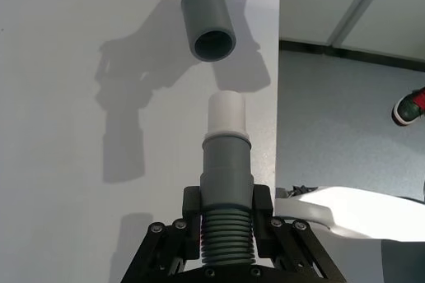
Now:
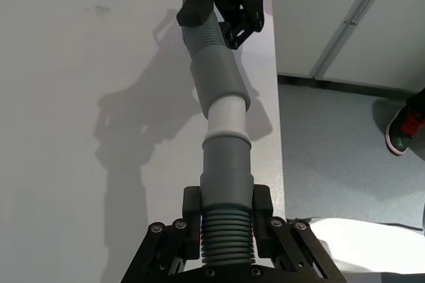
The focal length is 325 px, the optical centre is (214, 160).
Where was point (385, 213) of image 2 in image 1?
[395, 186]
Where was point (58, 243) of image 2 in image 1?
[58, 179]
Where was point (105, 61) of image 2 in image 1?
[107, 9]
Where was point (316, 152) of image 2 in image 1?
[329, 122]
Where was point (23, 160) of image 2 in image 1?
[26, 102]
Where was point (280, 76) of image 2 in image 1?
[296, 43]
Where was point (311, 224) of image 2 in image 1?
[317, 191]
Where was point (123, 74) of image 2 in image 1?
[124, 23]
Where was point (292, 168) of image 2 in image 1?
[303, 137]
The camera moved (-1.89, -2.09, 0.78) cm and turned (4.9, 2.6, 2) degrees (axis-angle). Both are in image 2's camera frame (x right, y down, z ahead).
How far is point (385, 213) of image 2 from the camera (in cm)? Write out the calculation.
Same point in image 1: (395, 186)
Lens distortion: small
Without the rotation = (395, 186) rotated by (-4.9, -2.6, -2) degrees = (379, 207)
Parallax in x = 379 - 385 = -6 px, too small to triangulate
Estimated depth ≈ 126.7 cm
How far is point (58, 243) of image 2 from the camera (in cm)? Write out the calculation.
Same point in image 1: (58, 179)
Lens distortion: small
Without the rotation = (58, 179) rotated by (-4.9, -2.6, -2) degrees = (39, 214)
Parallax in y = 214 - 243 = -29 px
Pixels from centre = 214 - 160 = 54 px
Depth = (focal length × move down - pixels from centre × move ahead) / parallax = (325 × (-2.09) - 54 × 0.78) / (-29) = (-679.25 - 42.12) / (-29) = -721.37 / (-29) = 24.9 cm
